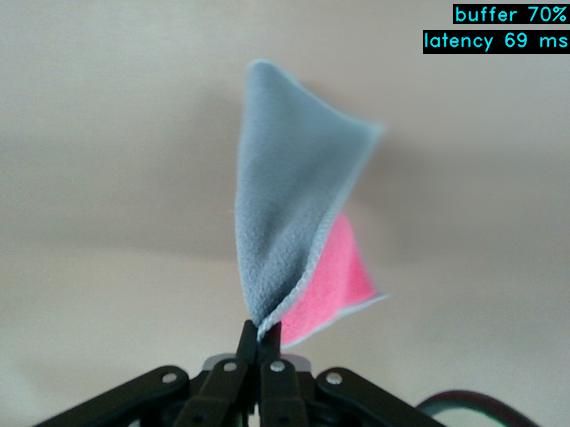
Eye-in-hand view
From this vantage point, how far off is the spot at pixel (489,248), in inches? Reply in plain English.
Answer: About 17.4 inches from the camera.
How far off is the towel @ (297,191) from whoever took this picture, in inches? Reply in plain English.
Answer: It's roughly 7.4 inches from the lens.
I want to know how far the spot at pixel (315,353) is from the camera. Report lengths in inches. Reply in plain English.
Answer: It's 20.2 inches away.
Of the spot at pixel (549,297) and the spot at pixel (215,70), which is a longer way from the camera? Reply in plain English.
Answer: That would be the spot at pixel (549,297).
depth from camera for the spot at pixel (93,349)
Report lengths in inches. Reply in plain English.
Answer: Somewhere near 20.4 inches.
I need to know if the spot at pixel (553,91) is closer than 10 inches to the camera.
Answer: no
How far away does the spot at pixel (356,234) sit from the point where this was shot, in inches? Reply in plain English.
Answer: The depth is 17.3 inches.
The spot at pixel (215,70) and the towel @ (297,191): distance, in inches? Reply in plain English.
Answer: Roughly 9.7 inches in a straight line.
